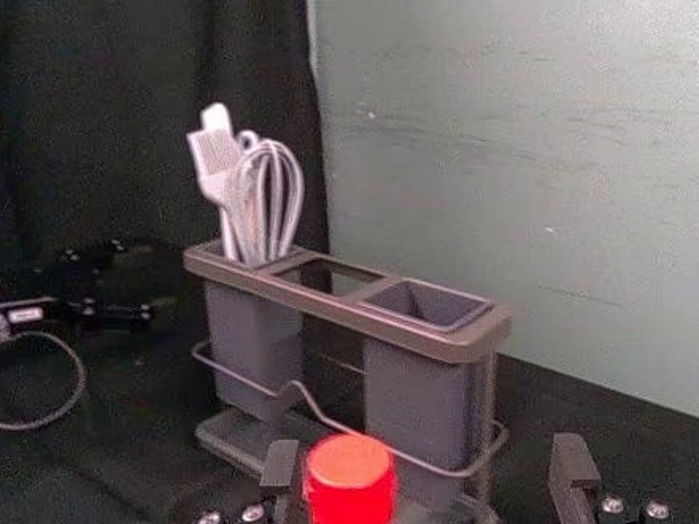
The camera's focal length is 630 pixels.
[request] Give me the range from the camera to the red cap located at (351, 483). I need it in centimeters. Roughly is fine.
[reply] 21 centimeters
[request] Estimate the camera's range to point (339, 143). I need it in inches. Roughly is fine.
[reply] 43 inches
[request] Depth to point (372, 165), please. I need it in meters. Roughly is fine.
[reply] 1.05 meters
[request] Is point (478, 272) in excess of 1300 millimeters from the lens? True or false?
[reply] False
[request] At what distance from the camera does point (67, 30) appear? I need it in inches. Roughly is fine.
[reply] 34 inches
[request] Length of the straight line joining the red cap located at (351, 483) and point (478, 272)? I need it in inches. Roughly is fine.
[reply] 32 inches
